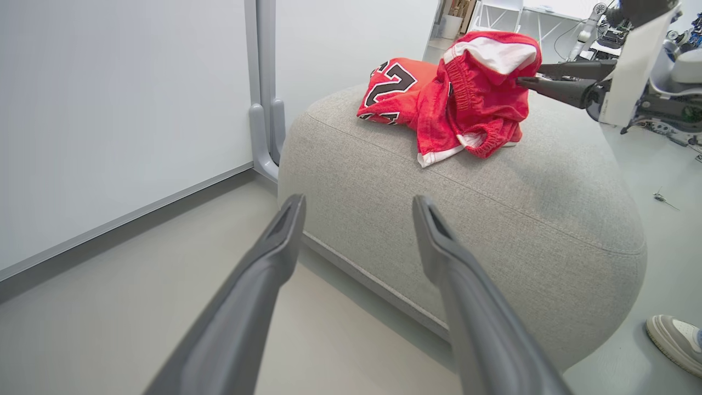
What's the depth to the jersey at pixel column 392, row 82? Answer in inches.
Its depth is about 15.1 in.
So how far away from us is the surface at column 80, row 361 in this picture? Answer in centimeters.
Looks like 37.8 cm.
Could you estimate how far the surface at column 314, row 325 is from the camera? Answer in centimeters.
Approximately 49.2 cm.
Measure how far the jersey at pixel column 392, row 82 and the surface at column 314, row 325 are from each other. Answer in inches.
The distance is about 17.3 in.
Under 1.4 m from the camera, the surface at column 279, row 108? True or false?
True.
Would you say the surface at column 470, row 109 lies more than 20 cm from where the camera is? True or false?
True.
